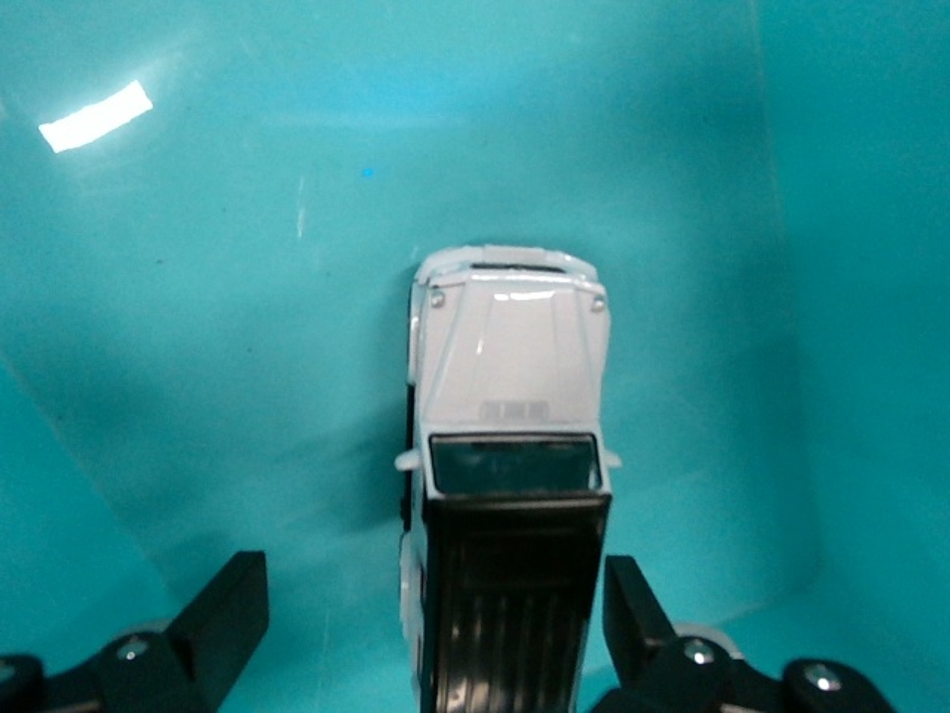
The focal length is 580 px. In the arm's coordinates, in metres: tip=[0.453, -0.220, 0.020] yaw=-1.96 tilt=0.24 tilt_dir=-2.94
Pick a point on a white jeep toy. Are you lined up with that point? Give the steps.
White jeep toy: pixel (509, 492)
Going straight down, the gripper lands at: (440, 568)
Gap right in the image ≈ 0.014 m
Gap up in the image ≈ 0.039 m
Image right, in the arm's axes = (cos(yaw), sin(yaw)) = (cos(-1.96), sin(-1.96)) = (-0.379, -0.925)
Image up, in the arm's axes = (-sin(yaw), cos(yaw)) = (0.925, -0.379)
Move = gap right * image right + gap up * image up = 0.014 * (-0.379, -0.925) + 0.039 * (0.925, -0.379) = (0.031, -0.028) m
Target = tip + move = (0.453, -0.220) + (0.031, -0.028) = (0.484, -0.248) m
Distance to move = sqrt(0.031^2 + (-0.028)^2) = 0.042 m
Lined up (within 0.02 m)? 0.042 >= 0.02, so no
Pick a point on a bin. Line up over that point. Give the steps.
Bin: pixel (178, 297)
Going straight down, the gripper lands at: (440, 568)
Gap right in the image ≈ -0.065 m
Gap up in the image ≈ 0.077 m
Image right, in the arm's axes = (cos(yaw), sin(yaw)) = (cos(-1.96), sin(-1.96)) = (-0.379, -0.925)
Image up, in the arm's axes = (-sin(yaw), cos(yaw)) = (0.925, -0.379)
Move = gap right * image right + gap up * image up = -0.065 * (-0.379, -0.925) + 0.077 * (0.925, -0.379) = (0.096, 0.031) m
Target = tip + move = (0.453, -0.220) + (0.096, 0.031) = (0.549, -0.189) m
Distance to move = sqrt(0.096^2 + 0.031^2) = 0.101 m
Lined up before moving (within 0.02 m)? 0.101 >= 0.02, so no
